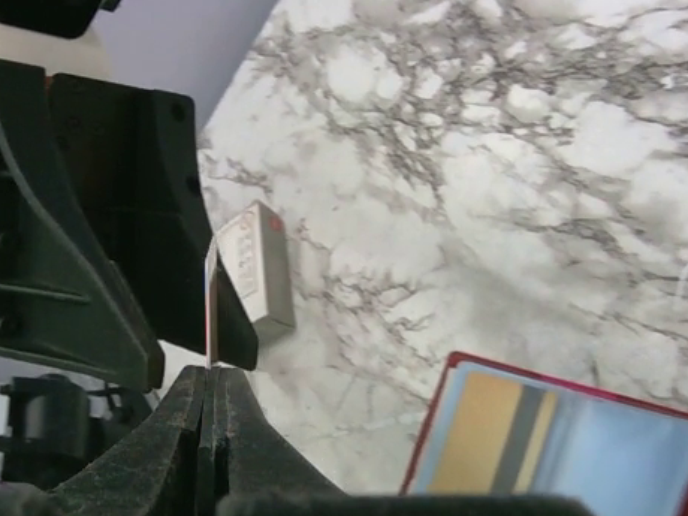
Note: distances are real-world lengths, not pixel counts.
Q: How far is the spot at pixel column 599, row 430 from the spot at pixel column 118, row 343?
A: 245 millimetres
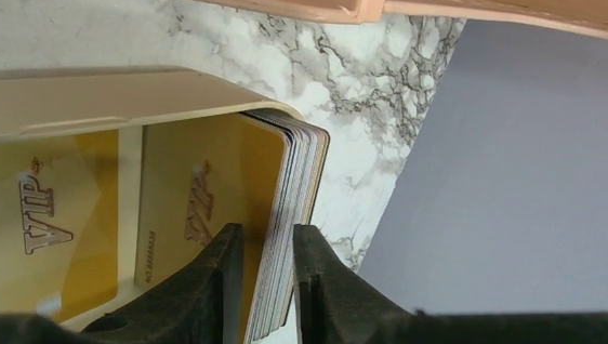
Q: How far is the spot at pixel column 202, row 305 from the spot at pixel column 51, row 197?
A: 78 millimetres
